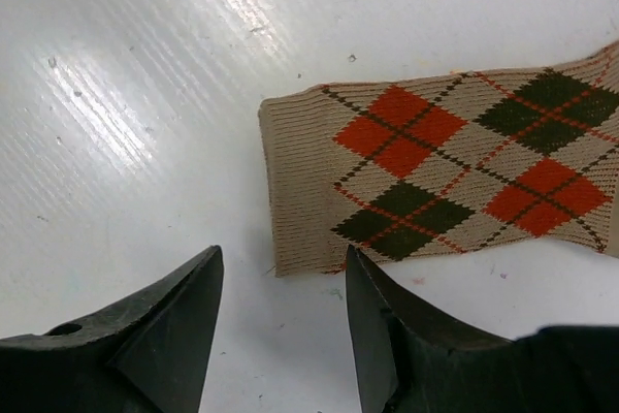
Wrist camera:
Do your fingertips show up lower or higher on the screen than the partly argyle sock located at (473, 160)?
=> lower
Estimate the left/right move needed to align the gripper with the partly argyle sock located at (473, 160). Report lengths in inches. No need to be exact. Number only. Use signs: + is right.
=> 3
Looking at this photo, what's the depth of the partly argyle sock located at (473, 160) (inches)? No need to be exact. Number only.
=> 7
